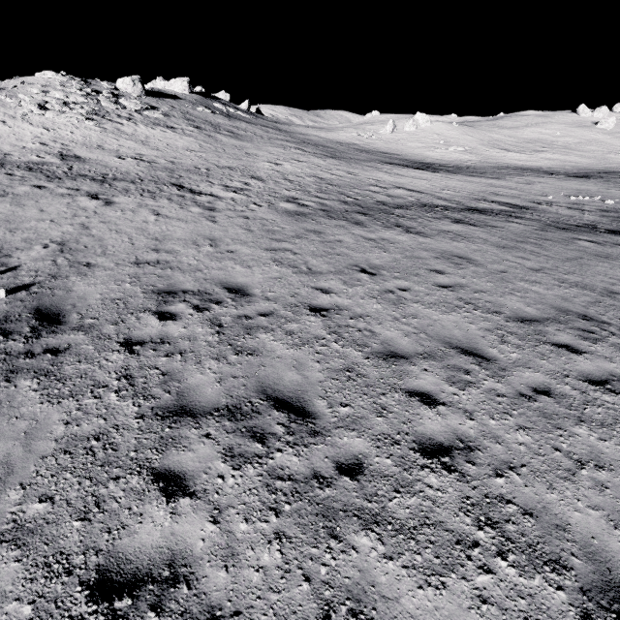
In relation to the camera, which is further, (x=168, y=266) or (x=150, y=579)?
(x=168, y=266)

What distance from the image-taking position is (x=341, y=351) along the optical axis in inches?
253

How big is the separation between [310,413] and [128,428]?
2.75 m

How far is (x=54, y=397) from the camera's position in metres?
5.01

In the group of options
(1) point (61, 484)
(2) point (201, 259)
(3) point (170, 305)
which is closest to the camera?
(1) point (61, 484)

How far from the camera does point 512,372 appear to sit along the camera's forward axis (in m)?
6.16

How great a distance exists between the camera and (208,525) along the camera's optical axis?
3605 mm

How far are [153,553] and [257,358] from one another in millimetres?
3273

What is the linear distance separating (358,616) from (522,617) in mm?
1638

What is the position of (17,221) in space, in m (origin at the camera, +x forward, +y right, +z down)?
(11.65, -10.98, -3.33)

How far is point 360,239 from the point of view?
40.4 ft

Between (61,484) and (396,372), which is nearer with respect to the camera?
(61,484)

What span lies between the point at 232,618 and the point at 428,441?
324 centimetres

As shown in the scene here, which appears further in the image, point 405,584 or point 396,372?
point 396,372

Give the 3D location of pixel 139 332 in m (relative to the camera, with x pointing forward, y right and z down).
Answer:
(6.56, -3.62, 0.48)

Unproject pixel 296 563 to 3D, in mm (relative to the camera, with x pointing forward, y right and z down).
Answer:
(3352, -141, 2739)

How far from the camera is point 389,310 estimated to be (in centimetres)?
791

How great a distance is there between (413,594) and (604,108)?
388 feet

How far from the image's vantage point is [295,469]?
13.9 feet

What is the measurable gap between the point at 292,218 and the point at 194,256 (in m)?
5.63

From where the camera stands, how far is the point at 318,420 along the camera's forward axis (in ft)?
16.2

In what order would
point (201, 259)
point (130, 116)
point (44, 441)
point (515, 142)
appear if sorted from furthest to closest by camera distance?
point (515, 142) > point (130, 116) > point (201, 259) > point (44, 441)

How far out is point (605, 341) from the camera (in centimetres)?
725
